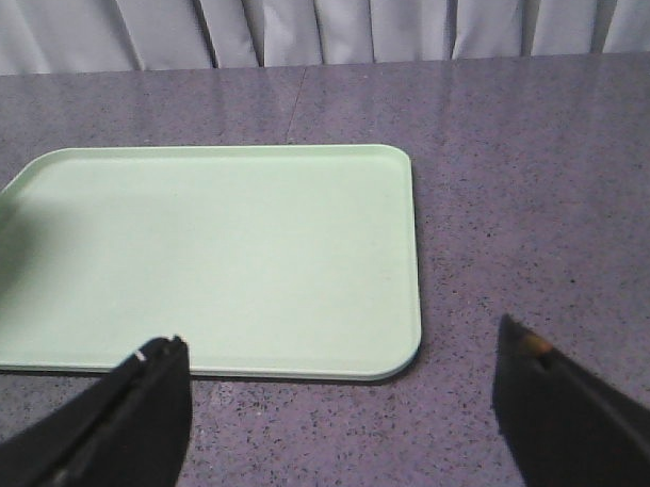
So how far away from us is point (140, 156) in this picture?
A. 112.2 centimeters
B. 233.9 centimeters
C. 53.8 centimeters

C

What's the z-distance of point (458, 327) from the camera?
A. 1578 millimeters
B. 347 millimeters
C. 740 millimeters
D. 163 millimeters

B

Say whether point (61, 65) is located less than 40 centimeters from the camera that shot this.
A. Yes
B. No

B

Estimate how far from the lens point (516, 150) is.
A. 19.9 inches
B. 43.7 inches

A

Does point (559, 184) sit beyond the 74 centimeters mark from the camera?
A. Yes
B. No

B

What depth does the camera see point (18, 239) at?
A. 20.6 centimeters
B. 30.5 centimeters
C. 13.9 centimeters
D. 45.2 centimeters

D

